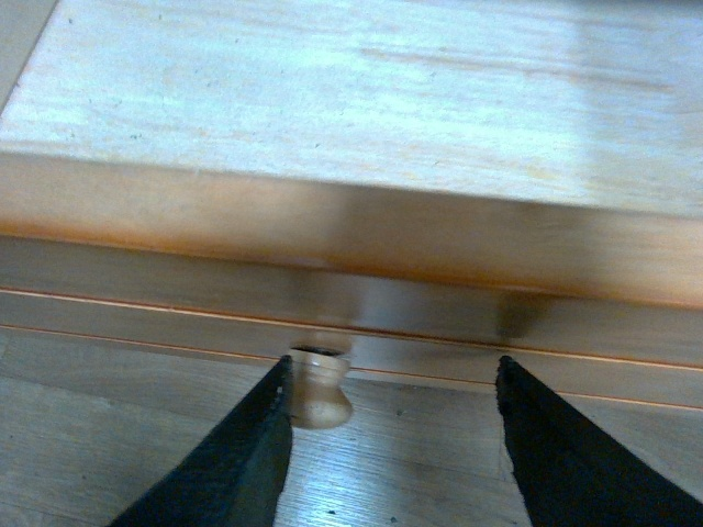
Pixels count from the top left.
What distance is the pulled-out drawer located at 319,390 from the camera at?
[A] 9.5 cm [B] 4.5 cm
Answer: A
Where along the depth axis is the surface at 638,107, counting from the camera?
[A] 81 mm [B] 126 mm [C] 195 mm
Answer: C
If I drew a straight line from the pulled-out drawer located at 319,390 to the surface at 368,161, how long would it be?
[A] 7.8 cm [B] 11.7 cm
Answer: B
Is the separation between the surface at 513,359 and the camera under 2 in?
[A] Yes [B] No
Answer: B
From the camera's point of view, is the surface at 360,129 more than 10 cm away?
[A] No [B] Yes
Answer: B
